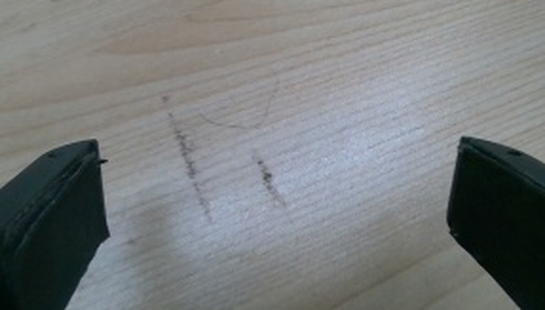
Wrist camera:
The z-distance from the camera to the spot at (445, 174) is 13.1 centimetres.
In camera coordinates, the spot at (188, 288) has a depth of 11.6 centimetres.
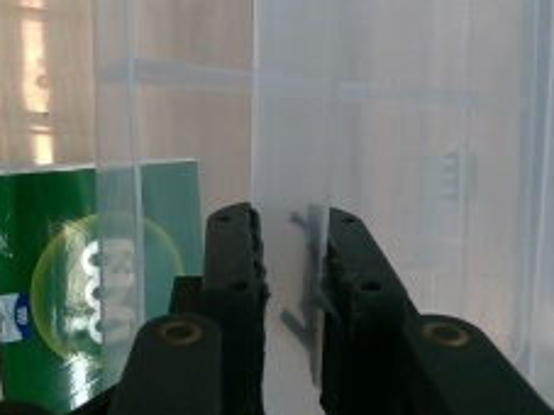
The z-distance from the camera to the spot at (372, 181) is 21.3 centimetres.
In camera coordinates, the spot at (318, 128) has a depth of 10.0 centimetres.
